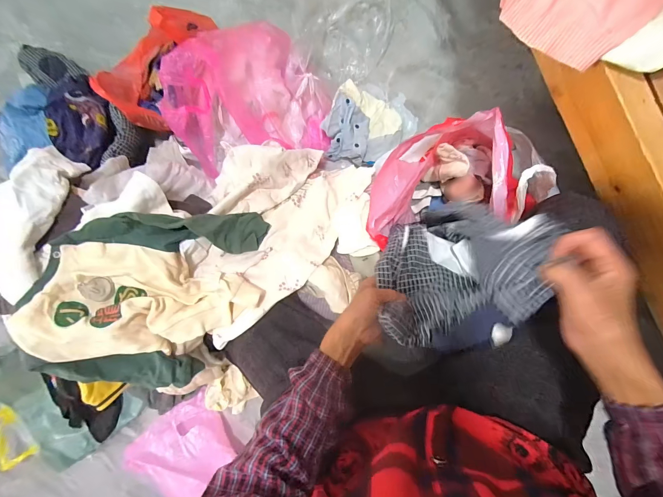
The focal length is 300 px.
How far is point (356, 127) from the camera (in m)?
0.603
